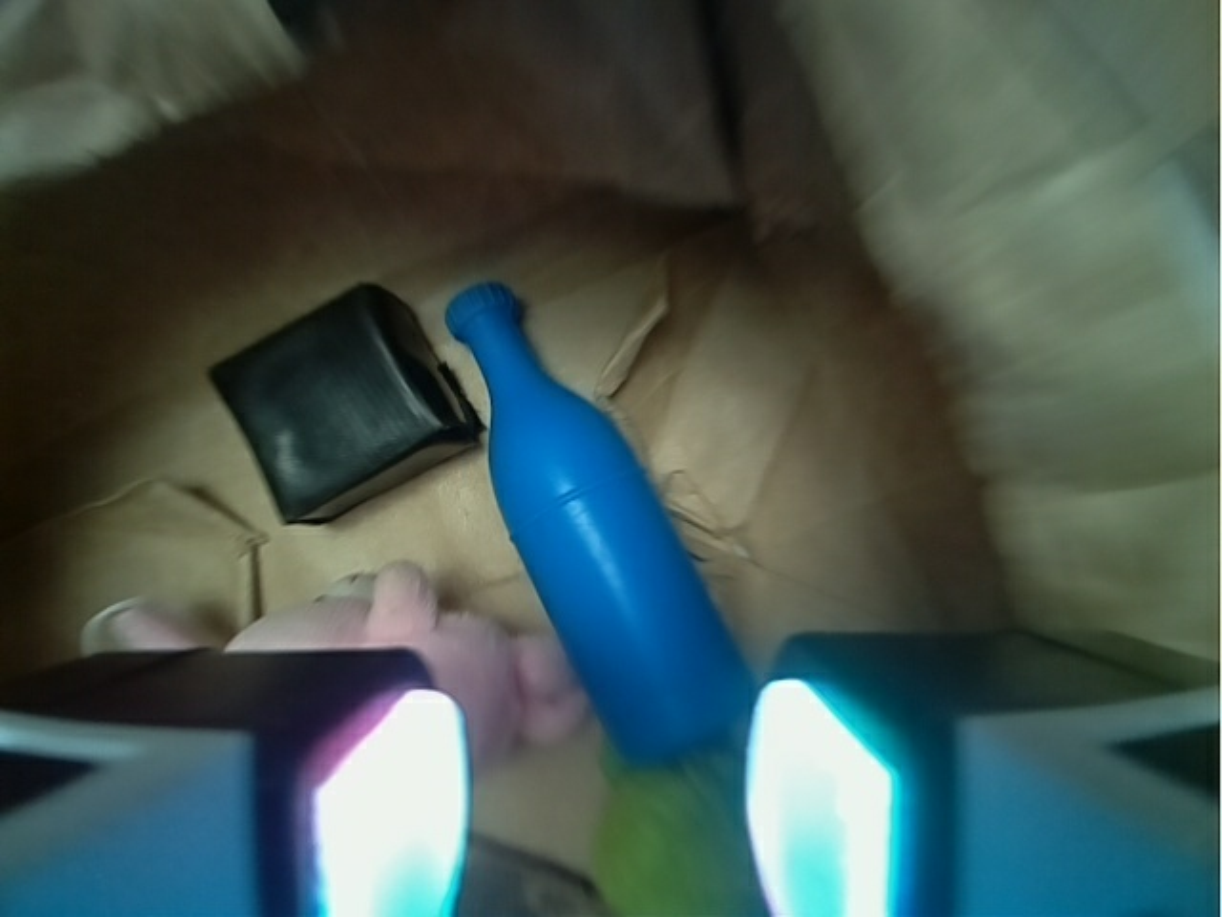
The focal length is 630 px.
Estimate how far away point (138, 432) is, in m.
0.159
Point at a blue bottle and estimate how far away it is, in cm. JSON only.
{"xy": [655, 658], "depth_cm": 12.2}
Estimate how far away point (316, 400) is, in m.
0.139
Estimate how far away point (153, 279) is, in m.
0.141
